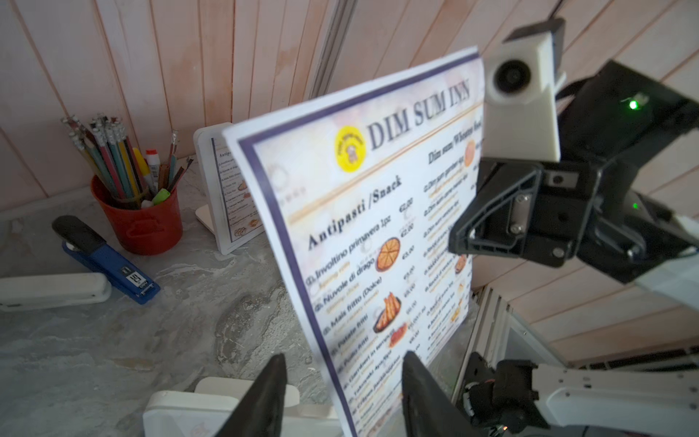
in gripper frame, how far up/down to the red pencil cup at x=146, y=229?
Down by 7.7 cm.

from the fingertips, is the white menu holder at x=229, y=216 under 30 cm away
No.

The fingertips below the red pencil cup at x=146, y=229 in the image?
Yes.

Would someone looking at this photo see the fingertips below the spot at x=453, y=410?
No.

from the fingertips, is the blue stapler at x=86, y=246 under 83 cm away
Yes.

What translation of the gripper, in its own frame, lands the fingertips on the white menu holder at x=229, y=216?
Left by 18.8 cm / down by 8.5 cm / forward by 30.4 cm.

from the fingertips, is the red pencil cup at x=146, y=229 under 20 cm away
No.

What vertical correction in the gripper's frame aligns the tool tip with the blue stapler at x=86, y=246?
Down by 8.6 cm.

